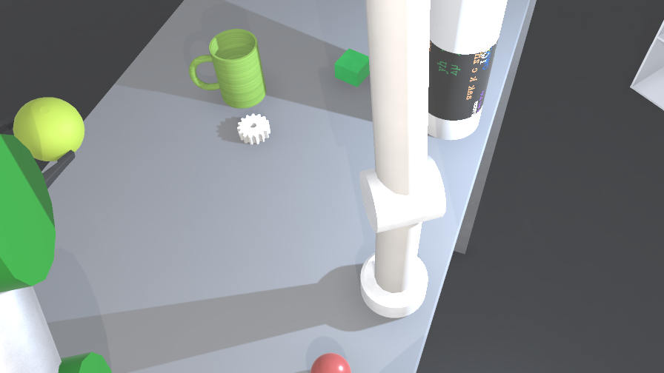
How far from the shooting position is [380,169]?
19.58 inches

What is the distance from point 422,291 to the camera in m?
0.650

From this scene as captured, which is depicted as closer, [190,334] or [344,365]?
[344,365]

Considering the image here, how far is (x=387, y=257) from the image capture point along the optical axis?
0.590 m

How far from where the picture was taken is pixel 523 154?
1.934 m

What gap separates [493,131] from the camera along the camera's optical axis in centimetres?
129.3

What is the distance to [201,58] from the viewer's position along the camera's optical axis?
820 millimetres

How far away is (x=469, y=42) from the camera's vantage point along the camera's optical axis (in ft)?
2.225

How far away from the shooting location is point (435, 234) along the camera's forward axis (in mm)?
730

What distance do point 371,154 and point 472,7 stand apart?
0.247 meters

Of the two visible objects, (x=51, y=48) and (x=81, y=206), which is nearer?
(x=81, y=206)

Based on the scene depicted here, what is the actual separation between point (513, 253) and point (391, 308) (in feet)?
3.847

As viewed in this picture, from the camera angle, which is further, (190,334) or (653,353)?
(653,353)

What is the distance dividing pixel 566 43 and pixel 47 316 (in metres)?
2.089

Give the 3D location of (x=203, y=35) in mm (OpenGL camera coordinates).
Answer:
(-212, 249, -972)

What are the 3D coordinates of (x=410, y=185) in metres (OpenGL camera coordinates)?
(0.067, 0.001, -0.498)

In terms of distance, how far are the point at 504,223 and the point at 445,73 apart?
3.781 feet
